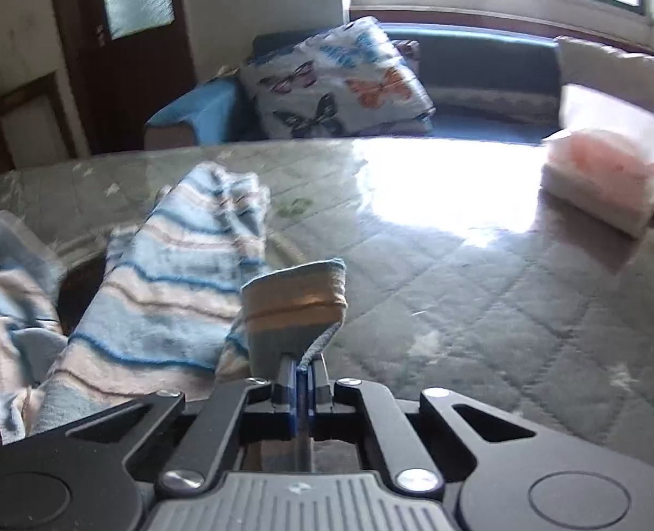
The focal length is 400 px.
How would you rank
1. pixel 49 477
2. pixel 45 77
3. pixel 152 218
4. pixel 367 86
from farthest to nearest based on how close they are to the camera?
pixel 45 77 → pixel 367 86 → pixel 152 218 → pixel 49 477

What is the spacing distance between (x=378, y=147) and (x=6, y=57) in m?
2.77

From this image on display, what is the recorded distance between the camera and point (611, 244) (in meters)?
0.28

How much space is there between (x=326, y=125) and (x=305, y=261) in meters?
1.14

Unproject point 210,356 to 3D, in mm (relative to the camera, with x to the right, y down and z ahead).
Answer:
(-66, 52, 219)

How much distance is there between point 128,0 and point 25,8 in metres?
0.69

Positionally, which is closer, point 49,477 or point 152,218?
point 49,477

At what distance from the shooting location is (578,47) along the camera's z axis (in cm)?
127.4

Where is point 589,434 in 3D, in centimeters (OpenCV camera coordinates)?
(13.8, 8.6, 16.2)

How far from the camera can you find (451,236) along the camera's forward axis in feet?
1.01

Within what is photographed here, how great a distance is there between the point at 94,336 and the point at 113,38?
98.76 inches

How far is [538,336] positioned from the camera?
0.22 metres

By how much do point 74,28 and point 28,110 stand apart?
0.66m

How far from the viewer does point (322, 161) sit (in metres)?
0.43

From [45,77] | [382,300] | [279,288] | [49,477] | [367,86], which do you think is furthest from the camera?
[45,77]

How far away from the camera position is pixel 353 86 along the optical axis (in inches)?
52.00

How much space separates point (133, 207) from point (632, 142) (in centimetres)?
51.4

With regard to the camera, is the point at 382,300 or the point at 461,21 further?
the point at 461,21

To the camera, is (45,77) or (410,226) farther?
(45,77)

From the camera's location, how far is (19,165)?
2231 mm

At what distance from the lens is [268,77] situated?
1377mm

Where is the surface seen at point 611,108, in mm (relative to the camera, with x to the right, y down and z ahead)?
(276, -149, 291)

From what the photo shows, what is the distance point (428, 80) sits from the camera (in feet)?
5.09
